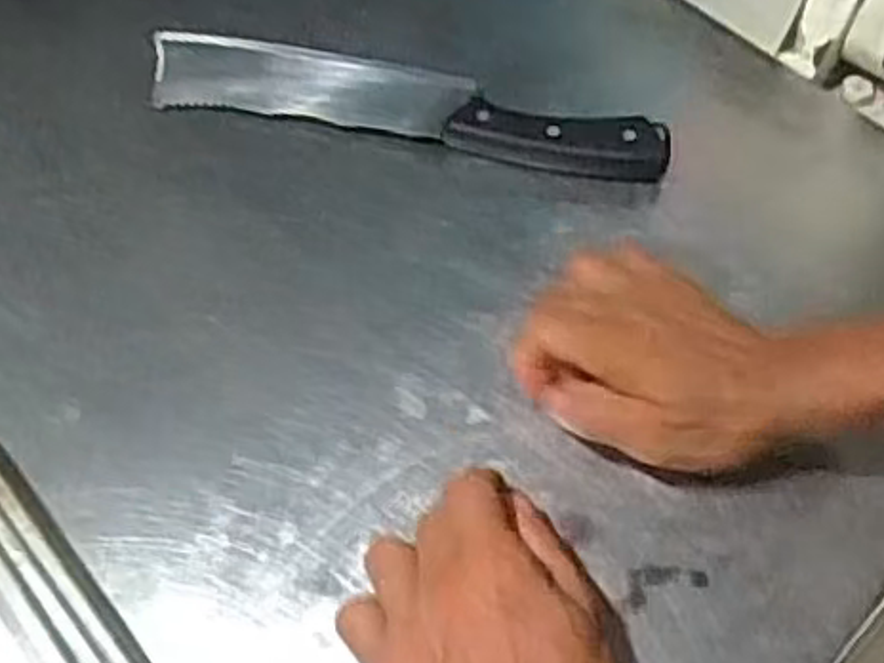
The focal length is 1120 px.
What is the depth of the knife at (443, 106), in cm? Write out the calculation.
Edges: (154, 64), (671, 152)
True span across the view ≈ 29.4 cm
Span in the image = √((671 − 154)² + (152 − 64)²) = 524 px
Depth = focal length × true span / span in the image = 1120 × 29.4 / 524 = 62.8 cm
